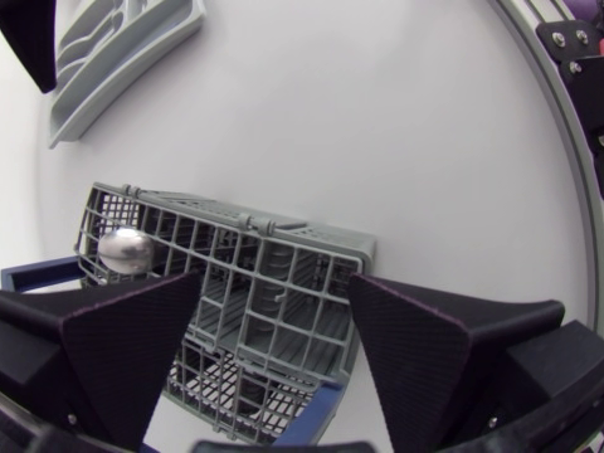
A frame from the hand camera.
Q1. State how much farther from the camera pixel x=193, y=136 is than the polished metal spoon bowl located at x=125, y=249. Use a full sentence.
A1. Relative to the camera, pixel x=193, y=136 is deeper than the polished metal spoon bowl located at x=125, y=249 by 14.8 cm.

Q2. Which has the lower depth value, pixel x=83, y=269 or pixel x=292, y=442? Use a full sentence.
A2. In the depth comparison of pixel x=83, y=269 and pixel x=292, y=442, the closer one is pixel x=292, y=442.

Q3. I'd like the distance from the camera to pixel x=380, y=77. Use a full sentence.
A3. The range from the camera to pixel x=380, y=77 is 22.6 cm.

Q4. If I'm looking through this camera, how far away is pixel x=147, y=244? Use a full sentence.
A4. Measured from the camera, pixel x=147, y=244 is 15.3 cm away.

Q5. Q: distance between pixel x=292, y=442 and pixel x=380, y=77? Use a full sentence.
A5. The straight-line distance between pixel x=292, y=442 and pixel x=380, y=77 is 26.7 cm.

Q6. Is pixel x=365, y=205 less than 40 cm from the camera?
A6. yep

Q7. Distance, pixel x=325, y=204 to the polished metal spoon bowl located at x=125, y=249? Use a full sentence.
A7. The Euclidean distance from pixel x=325, y=204 to the polished metal spoon bowl located at x=125, y=249 measures 16.6 cm.

